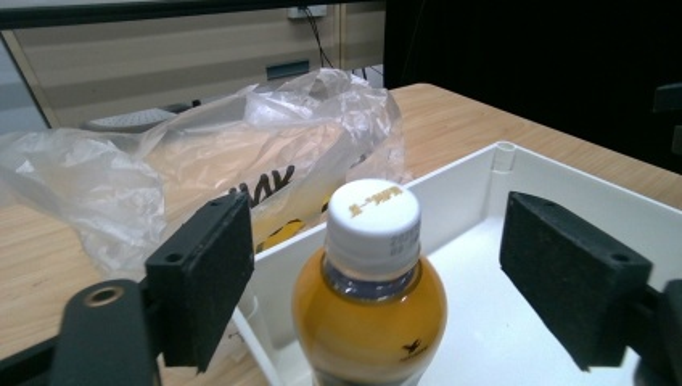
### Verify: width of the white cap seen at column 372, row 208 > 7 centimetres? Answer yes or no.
No.

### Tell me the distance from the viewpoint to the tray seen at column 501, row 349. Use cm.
It's roughly 24.5 centimetres from the lens.

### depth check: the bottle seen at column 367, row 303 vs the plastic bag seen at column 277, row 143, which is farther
It's the plastic bag.

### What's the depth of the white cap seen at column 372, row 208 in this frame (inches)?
4.3 inches, roughly.

